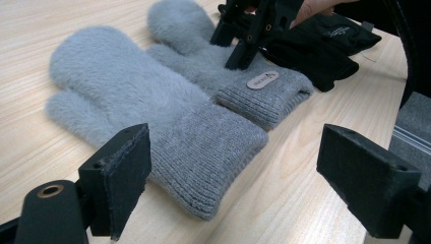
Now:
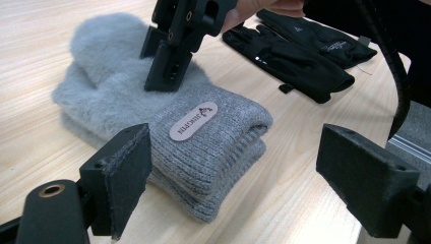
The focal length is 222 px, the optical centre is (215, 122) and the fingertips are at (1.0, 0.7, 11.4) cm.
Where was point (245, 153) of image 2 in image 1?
[247, 144]
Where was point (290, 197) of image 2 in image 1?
[294, 191]
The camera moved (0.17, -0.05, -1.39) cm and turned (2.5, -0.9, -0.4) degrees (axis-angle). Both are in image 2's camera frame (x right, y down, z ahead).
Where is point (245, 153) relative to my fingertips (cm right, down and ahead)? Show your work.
Match in image 1: (247, 144)
Lens distortion: small
With the camera's turn undone = (247, 144) rotated by (-2.5, 0.9, 0.4) degrees = (251, 154)
Parallax in x = 251 - 245 = 6 px, too small to triangulate
Estimated depth: about 16.5 cm
Right of the camera = (x - centre x) * depth / focal length = (245 - 215) * 16.5 / 222 = 2.2 cm
Down from the camera = (y - centre y) * depth / focal length = (153 - 122) * 16.5 / 222 = 2.3 cm
From the fingertips = (right, down, depth) - fingertips = (2.2, 2.3, 16.5) - (1.0, 0.7, 11.4) = (1.2, 1.6, 5.1) cm
If I closed now, would that point be between the fingertips? no
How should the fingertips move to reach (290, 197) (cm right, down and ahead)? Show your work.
Match in image 1: (294, 191)
Lens distortion: small
With the camera's turn undone = (294, 191) rotated by (-2.5, 0.9, 0.4) degrees = (299, 203)
Parallax in x = 299 - 290 = 9 px, too small to triangulate
Estimated depth: about 18.1 cm
Right of the camera = (x - centre x) * depth / focal length = (290 - 215) * 18.1 / 222 = 6.1 cm
Down from the camera = (y - centre y) * depth / focal length = (197 - 122) * 18.1 / 222 = 6.1 cm
From the fingertips = (right, down, depth) - fingertips = (6.1, 6.1, 18.1) - (1.0, 0.7, 11.4) = (5.1, 5.4, 6.7) cm
If I closed now, would that point be between the fingertips? no
